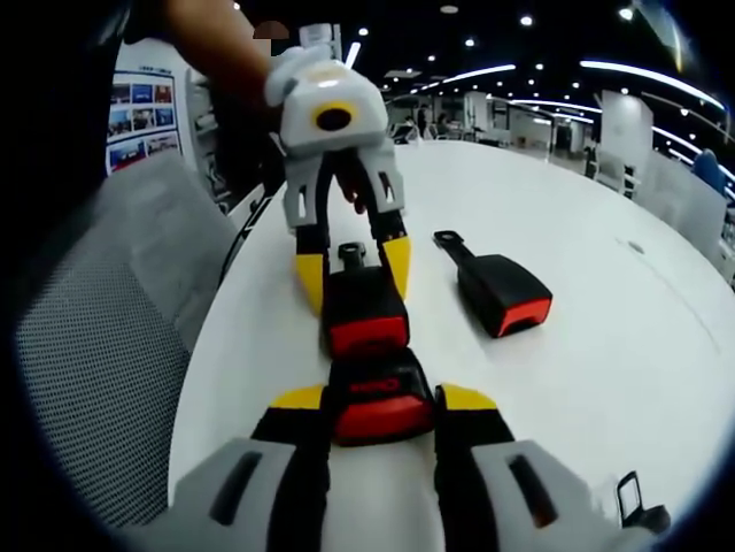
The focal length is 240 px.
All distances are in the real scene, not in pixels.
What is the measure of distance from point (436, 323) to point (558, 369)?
95mm

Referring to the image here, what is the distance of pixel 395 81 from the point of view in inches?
175.84

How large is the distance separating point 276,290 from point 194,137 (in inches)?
91.27

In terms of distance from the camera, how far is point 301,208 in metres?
0.180

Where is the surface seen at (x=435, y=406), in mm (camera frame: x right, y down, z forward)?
(28, 58, 101)

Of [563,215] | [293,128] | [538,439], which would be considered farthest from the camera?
[563,215]

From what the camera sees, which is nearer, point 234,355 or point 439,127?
point 234,355

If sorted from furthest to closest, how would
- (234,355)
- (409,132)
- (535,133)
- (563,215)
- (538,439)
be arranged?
(535,133) > (409,132) > (563,215) > (234,355) > (538,439)

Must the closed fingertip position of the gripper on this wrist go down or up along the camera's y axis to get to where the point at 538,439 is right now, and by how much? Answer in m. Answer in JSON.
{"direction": "down", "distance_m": 0.023}

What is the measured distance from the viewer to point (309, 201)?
0.173m

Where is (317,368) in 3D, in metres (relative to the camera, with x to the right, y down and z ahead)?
(-0.037, 0.054, 0.145)

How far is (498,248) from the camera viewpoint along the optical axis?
24.2cm

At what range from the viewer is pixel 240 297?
0.211m

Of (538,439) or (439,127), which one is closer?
(538,439)

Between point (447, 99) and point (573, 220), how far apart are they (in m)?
6.109

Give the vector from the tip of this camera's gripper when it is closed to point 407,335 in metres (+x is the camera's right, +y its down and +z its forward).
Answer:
(0.014, -0.032, 0.011)

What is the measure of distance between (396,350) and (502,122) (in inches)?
247.69

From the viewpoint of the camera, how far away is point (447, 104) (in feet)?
14.676

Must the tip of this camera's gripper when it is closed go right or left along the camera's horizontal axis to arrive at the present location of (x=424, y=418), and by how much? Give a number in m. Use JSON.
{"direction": "right", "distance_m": 0.018}

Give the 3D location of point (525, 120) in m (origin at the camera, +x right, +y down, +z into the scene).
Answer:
(3.477, -3.778, 3.895)

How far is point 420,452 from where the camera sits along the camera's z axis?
98 mm

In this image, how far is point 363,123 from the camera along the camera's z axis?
0.130m

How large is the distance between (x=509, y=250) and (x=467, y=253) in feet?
0.203

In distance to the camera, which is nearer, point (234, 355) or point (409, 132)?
point (234, 355)

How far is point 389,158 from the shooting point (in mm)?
175

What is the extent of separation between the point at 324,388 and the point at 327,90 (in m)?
0.162

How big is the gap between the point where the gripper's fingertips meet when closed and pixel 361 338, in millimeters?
34
